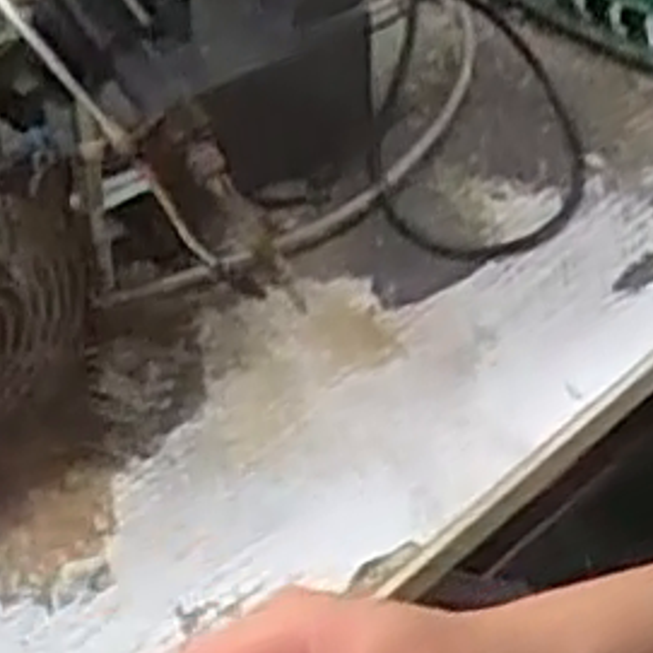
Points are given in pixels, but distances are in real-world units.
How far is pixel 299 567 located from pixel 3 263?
14.9cm

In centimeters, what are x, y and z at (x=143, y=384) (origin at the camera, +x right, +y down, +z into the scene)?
(-7.2, 2.3, 57.6)

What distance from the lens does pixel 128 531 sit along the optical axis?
0.530 metres

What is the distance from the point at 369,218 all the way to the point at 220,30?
98 millimetres

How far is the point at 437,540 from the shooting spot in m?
0.522

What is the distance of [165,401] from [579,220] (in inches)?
7.63

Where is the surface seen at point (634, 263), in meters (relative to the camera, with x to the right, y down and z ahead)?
(0.127, -0.026, 0.608)

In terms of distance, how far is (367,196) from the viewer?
2.085ft

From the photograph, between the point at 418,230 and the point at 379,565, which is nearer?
the point at 379,565

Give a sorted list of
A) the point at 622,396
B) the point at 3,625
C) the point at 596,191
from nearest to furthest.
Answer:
the point at 3,625, the point at 622,396, the point at 596,191

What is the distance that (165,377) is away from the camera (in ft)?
1.901

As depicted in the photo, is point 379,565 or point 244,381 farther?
point 244,381

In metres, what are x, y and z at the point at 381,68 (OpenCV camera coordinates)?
(0.025, -0.116, 0.675)

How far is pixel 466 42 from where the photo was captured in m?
0.700

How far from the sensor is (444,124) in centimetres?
66.1

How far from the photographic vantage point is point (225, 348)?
1.929ft

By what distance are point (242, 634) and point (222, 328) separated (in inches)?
9.08

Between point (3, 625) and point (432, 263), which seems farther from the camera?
point (432, 263)

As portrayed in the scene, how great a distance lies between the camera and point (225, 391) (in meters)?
0.574

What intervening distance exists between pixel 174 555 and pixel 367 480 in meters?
0.077

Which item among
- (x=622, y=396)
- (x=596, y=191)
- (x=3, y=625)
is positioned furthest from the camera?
(x=596, y=191)

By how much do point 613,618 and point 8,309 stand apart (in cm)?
23.6

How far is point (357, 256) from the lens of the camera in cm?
61.5
